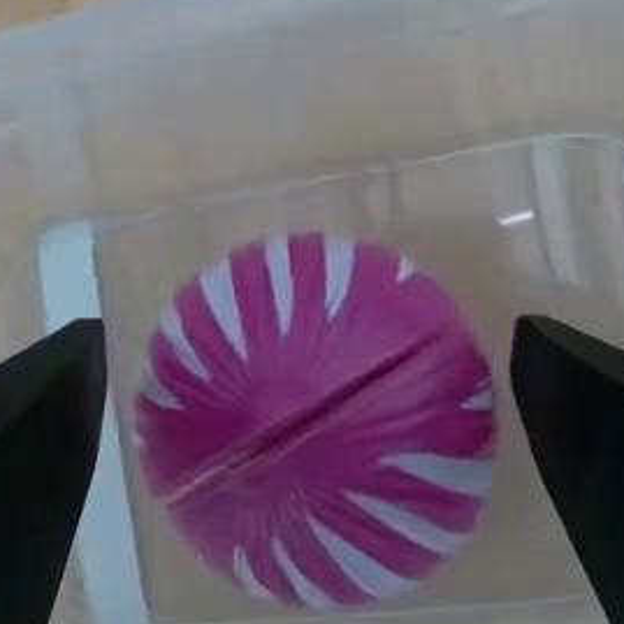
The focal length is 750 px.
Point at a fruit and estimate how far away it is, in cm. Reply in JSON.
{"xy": [314, 411], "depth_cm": 9.9}
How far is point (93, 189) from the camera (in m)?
0.154
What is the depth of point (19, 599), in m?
0.076
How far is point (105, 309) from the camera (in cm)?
15.1
